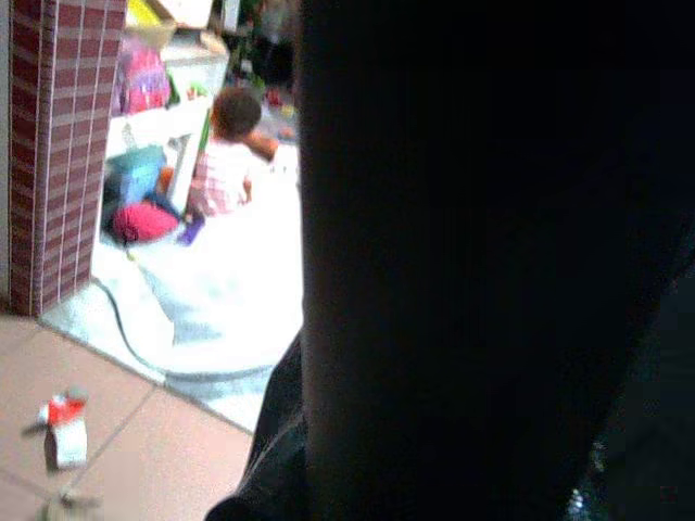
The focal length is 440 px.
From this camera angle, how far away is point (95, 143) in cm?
89.8

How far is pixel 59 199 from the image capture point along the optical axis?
87.5 centimetres

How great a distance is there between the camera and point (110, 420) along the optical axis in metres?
0.881

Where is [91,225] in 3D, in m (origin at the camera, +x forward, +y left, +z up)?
(1.020, 0.592, 0.074)

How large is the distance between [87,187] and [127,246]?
0.373 metres

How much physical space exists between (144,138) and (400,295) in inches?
48.18

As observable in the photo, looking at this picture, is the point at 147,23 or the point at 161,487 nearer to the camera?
the point at 161,487

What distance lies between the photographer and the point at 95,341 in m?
1.003

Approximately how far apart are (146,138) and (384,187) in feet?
4.022

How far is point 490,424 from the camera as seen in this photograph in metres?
0.071

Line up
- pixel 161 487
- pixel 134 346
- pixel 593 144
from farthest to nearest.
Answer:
pixel 134 346, pixel 161 487, pixel 593 144

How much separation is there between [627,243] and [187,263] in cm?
138.2

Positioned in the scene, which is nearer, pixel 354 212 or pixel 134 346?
pixel 354 212

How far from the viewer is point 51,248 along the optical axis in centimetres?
92.2

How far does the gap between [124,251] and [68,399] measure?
50.0 centimetres

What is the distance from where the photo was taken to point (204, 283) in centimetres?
130.0

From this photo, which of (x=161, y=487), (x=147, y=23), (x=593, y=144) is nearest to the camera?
(x=593, y=144)

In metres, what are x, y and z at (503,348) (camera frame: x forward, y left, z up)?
(0.065, -0.023, -0.013)

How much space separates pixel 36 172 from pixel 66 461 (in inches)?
20.58

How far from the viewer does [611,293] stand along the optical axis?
6.2cm

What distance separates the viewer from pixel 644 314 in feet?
0.206

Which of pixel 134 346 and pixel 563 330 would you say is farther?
pixel 134 346

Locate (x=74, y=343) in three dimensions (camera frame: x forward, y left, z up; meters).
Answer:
(0.976, 0.605, -0.192)
